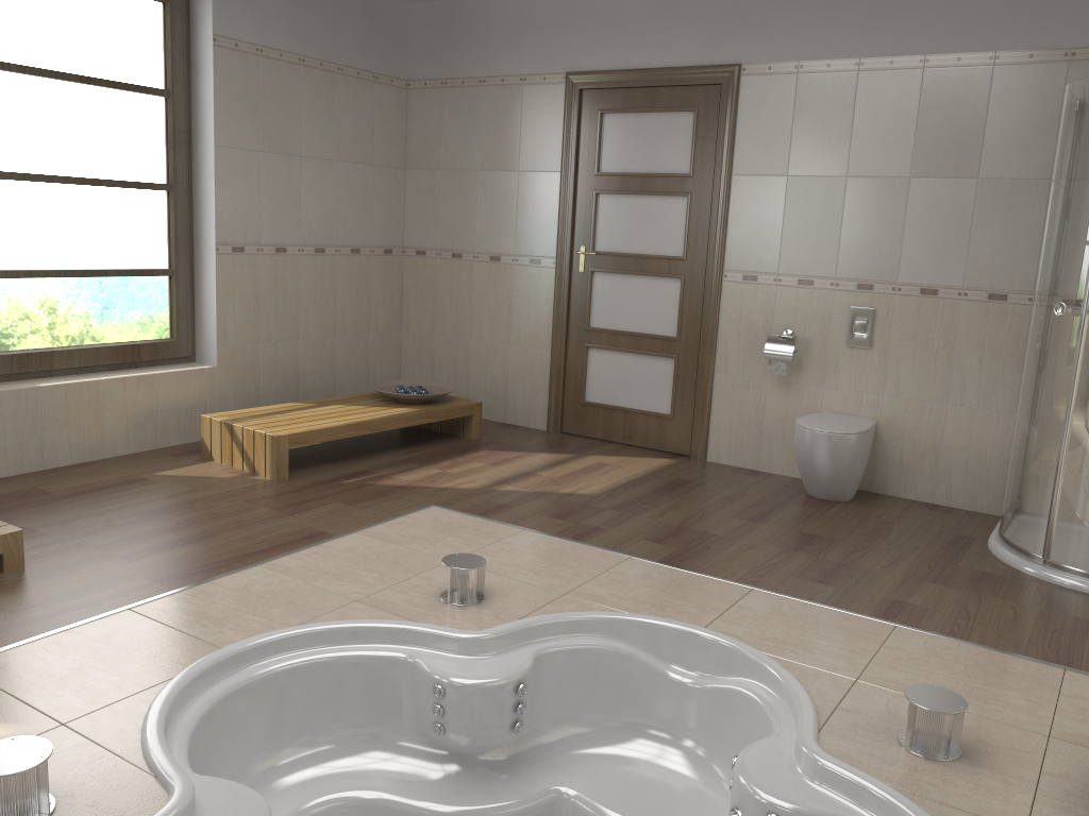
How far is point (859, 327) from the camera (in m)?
4.743
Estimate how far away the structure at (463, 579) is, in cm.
317.8
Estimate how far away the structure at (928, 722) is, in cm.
238.8
